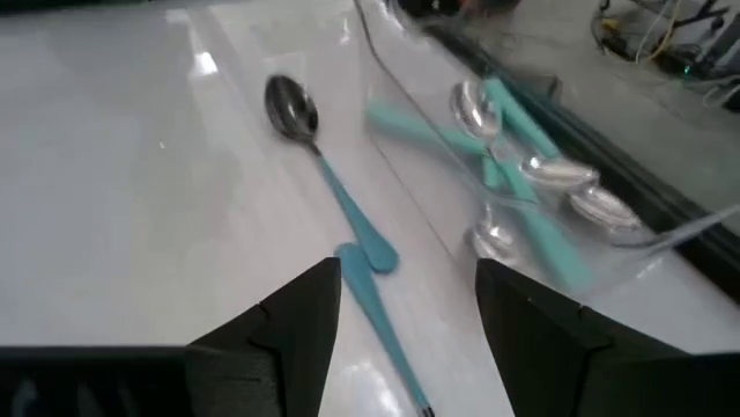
[request] Compute the lateral displacement of the spoon at (313, 152) from the center of the fingertips. (in cm) Digits only. Use signs: + is right.
[reply] -6.1
[request] Forward distance along the gripper's pointing direction, fingertips to the spoon at (313, 152) (cm)? Digits only.
[reply] 22.1
